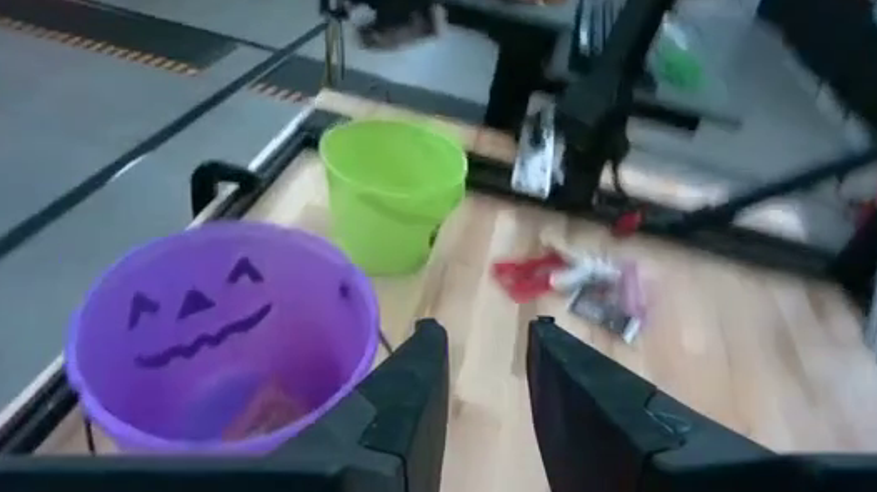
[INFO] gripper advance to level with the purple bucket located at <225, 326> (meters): 0.281
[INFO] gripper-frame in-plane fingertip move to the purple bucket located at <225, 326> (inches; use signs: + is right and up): (-7.1, -5.8)
